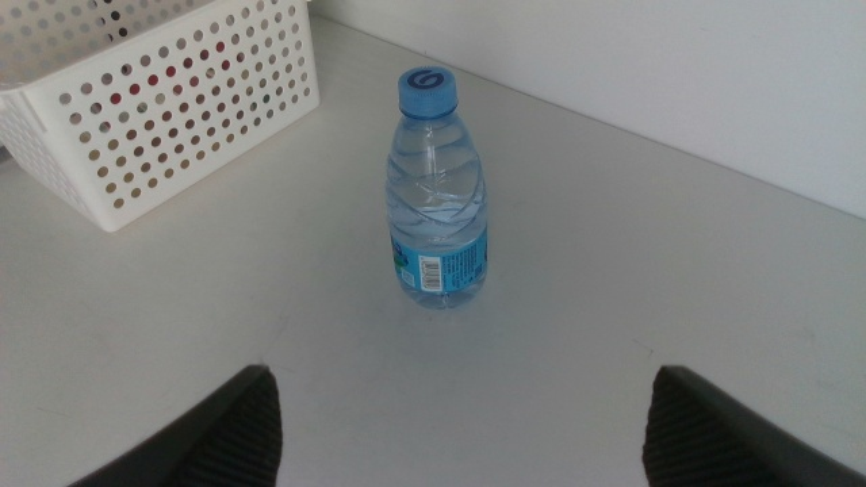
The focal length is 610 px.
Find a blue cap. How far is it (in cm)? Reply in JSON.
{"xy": [425, 85], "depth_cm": 33.0}
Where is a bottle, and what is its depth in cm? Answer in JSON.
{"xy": [435, 187], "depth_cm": 35.5}
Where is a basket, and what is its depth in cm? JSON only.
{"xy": [152, 85], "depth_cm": 46.0}
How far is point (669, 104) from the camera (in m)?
0.510
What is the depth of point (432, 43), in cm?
63.9
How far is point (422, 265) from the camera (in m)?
0.388
